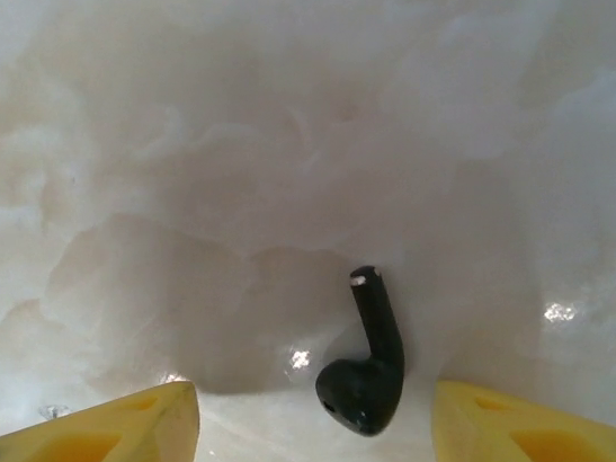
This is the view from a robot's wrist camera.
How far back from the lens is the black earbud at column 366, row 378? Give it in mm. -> I'd estimate 85 mm.
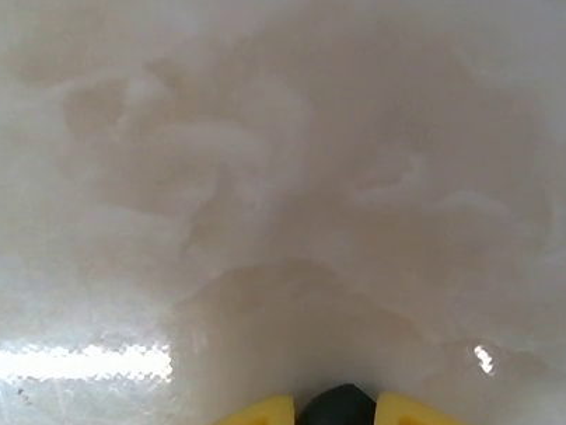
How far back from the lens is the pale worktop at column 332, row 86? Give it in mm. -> I'd estimate 80 mm.
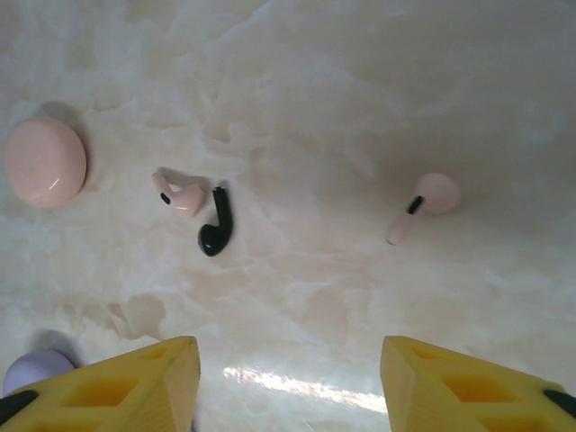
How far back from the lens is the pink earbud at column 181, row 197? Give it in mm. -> I'd estimate 168 mm.
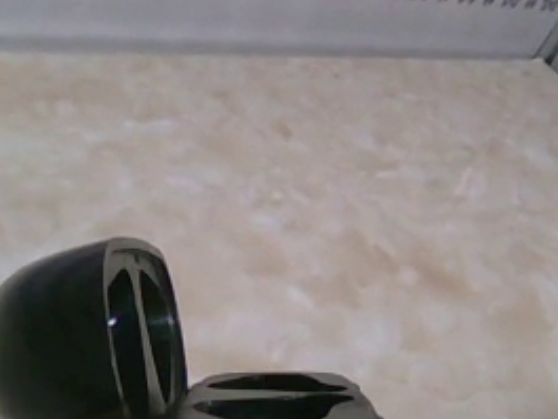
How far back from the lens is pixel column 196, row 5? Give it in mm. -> I'd estimate 595 mm.
